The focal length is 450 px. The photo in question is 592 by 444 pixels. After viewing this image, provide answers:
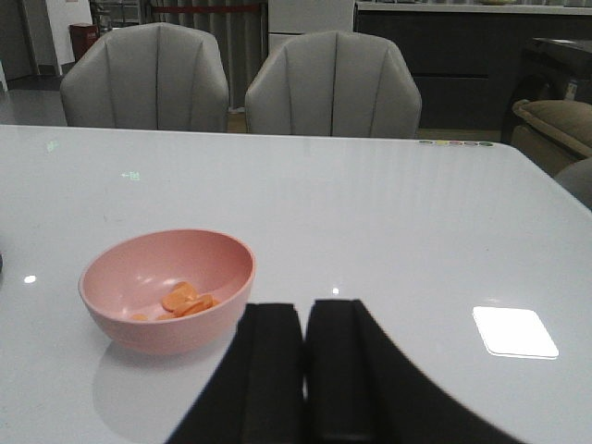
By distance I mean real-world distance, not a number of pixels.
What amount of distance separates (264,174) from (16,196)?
347 millimetres

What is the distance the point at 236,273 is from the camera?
16.05 inches

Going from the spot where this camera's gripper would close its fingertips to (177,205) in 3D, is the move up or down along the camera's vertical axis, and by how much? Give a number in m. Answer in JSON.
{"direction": "up", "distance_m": 0.040}

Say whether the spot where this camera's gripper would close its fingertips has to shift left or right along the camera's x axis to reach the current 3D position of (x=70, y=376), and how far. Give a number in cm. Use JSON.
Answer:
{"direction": "left", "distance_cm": 16.7}

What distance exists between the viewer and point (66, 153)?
789 mm

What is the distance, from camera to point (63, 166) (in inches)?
28.90

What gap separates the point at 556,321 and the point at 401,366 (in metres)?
0.397

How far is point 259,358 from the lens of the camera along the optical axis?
88 mm

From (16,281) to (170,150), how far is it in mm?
412

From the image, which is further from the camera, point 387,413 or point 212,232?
point 212,232

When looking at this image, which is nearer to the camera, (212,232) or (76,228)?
(212,232)

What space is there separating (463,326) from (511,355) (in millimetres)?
43

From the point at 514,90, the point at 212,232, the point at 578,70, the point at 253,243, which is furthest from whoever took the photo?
the point at 514,90

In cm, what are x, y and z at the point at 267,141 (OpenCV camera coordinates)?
(-4.9, -13.6, 87.9)

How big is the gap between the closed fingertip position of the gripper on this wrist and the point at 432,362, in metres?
0.281

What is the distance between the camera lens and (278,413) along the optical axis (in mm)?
74

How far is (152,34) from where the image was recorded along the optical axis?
136.4 cm

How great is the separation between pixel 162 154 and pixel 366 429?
777mm

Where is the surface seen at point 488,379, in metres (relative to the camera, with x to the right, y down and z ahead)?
(0.148, 0.127, 0.347)

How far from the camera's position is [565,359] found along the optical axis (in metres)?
0.368

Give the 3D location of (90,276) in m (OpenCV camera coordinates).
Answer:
(-0.160, 0.051, 0.362)

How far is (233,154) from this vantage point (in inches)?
31.77

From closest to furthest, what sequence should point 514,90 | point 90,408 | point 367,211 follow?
point 90,408 < point 367,211 < point 514,90

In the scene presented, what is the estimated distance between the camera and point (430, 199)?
0.645m

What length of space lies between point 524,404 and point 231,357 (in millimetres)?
314

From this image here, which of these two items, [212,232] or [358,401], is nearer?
[358,401]

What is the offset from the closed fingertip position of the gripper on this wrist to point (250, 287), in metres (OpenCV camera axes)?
(-0.037, 0.027, 0.241)
